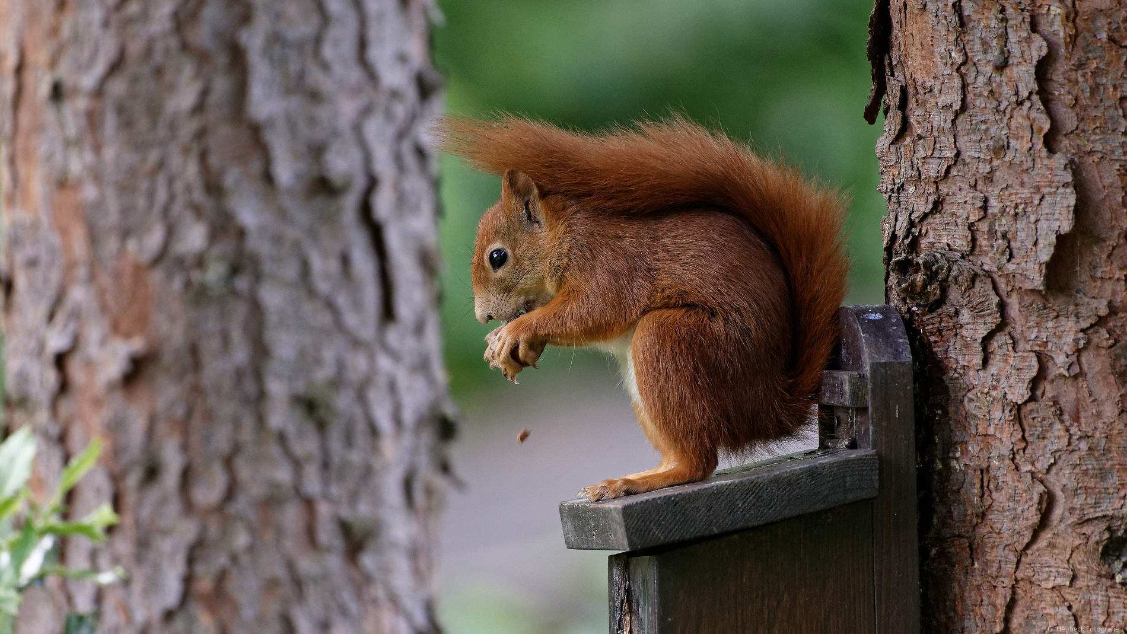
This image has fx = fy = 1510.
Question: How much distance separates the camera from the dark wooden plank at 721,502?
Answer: 62 cm

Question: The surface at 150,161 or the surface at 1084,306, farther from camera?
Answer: The surface at 1084,306

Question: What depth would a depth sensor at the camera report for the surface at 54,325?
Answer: 50 cm

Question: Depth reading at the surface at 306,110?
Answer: 50 cm

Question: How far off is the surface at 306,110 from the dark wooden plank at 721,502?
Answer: 24 cm

